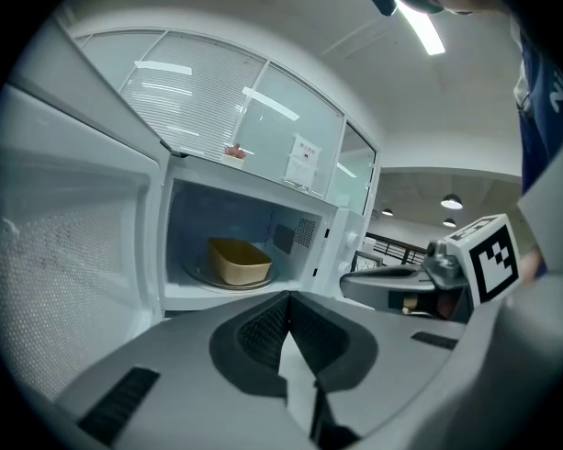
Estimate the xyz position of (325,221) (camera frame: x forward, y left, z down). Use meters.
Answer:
(0.308, -0.101, -0.007)

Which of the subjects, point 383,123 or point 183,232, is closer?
point 183,232

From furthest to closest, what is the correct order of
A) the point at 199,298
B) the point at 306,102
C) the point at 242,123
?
the point at 306,102 → the point at 242,123 → the point at 199,298

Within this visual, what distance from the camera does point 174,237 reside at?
313 mm

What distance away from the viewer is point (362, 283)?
128 mm

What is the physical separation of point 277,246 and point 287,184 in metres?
0.932

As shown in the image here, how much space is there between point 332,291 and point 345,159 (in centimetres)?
187.1

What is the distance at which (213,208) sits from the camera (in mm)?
404

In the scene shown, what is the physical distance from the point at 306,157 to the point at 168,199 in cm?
135.5

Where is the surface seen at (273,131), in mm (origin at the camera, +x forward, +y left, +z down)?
(1078, 77, -815)

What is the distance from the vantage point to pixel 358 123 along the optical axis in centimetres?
152.9

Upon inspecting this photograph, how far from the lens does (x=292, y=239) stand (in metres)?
0.378

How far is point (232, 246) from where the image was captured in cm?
35.7

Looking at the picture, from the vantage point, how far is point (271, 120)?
1.046 metres

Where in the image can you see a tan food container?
(236,262)

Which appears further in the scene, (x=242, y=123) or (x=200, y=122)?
(x=242, y=123)

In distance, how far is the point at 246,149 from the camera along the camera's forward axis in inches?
39.88

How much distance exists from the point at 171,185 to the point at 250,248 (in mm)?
245
